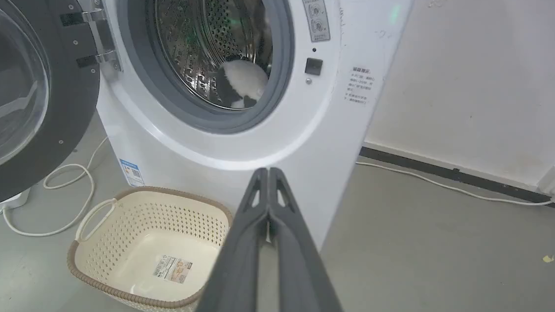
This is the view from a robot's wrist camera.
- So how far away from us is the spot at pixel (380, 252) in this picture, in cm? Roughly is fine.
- 66 cm
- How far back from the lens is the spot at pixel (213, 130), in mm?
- 498 mm
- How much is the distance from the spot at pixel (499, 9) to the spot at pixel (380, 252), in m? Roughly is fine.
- 0.70 m
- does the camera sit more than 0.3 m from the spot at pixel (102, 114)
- Yes
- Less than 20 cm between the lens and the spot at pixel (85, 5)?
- No
